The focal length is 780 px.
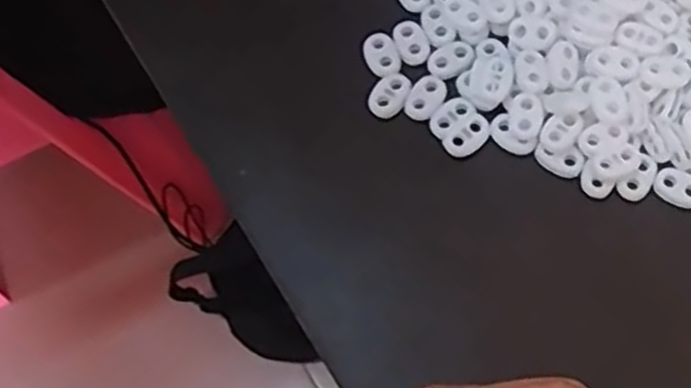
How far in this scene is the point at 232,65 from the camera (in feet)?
1.268

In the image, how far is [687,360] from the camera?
30.0 centimetres

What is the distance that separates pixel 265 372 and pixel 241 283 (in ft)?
0.897

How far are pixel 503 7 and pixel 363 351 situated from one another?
164 millimetres

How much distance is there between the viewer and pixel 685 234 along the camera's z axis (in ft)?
1.044

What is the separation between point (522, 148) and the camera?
340mm

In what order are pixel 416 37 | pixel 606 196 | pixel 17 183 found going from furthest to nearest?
pixel 17 183
pixel 416 37
pixel 606 196

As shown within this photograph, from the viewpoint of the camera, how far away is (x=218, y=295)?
1.102 metres

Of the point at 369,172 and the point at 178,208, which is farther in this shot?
the point at 178,208

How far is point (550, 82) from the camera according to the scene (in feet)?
1.116

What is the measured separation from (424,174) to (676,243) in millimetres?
115

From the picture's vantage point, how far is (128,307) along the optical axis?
4.206 feet

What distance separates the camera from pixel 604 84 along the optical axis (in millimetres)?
329

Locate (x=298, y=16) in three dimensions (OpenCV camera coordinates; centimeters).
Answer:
(-2.0, -8.6, 39.1)

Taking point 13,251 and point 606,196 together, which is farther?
point 13,251

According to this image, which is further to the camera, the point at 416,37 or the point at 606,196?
the point at 416,37

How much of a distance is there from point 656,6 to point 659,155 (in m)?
0.070

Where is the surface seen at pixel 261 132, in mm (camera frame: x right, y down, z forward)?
(-35, -28, 370)

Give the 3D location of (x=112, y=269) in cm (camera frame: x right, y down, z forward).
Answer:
(-32.9, 11.1, 124.6)

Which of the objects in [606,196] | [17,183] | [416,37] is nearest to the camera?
[606,196]

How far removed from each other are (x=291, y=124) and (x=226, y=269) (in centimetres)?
74.2

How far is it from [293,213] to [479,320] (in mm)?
93

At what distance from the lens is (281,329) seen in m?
1.106
